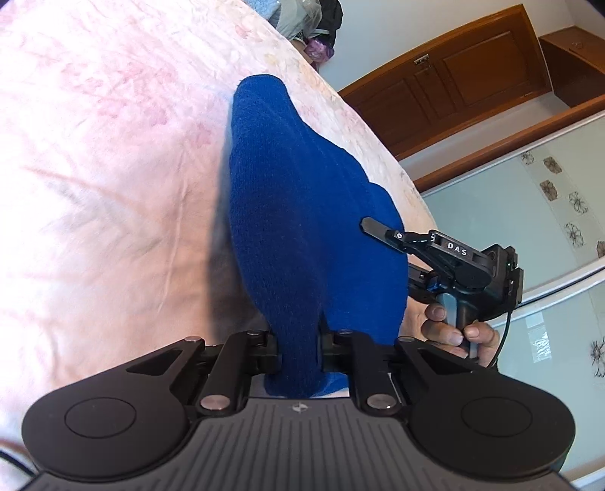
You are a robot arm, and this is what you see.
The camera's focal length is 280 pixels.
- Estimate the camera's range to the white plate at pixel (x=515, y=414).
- I can't find the white plate in this picture.
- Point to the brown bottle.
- I don't see any brown bottle in this image.
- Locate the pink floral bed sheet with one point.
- (x=94, y=188)
